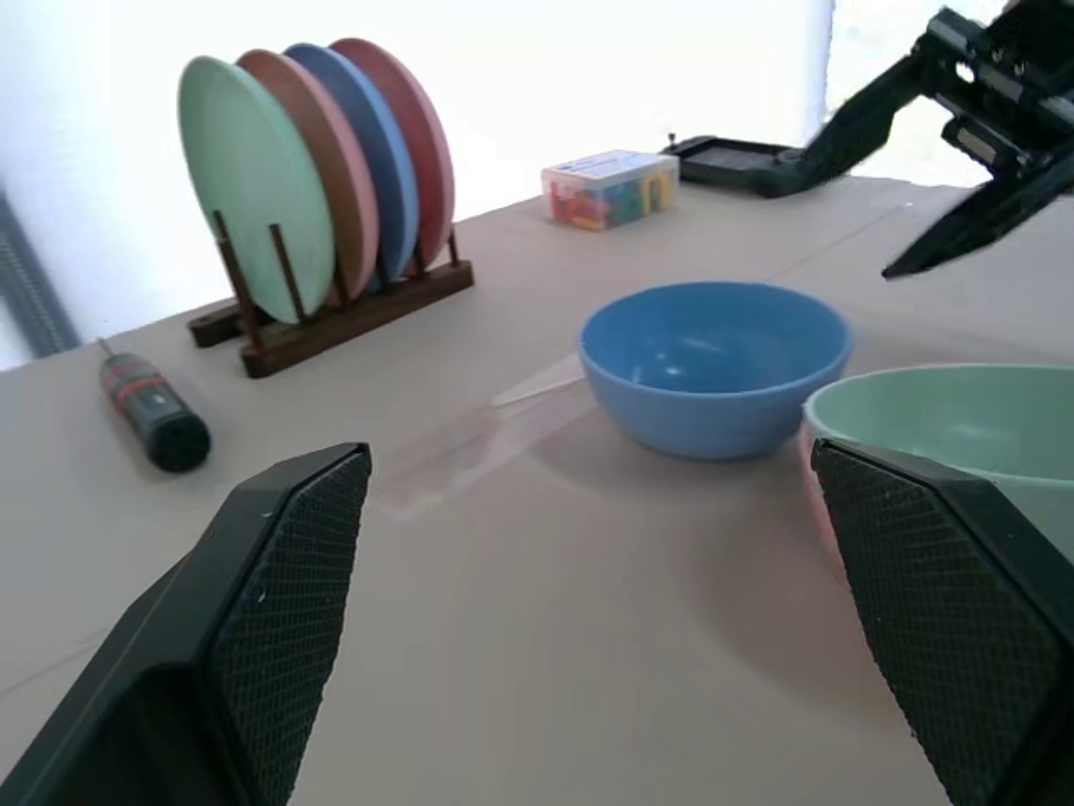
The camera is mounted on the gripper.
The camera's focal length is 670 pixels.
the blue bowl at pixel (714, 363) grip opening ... 11.6 centimeters.
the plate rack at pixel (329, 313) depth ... 51.4 centimeters.
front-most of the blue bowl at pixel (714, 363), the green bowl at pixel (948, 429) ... The green bowl.
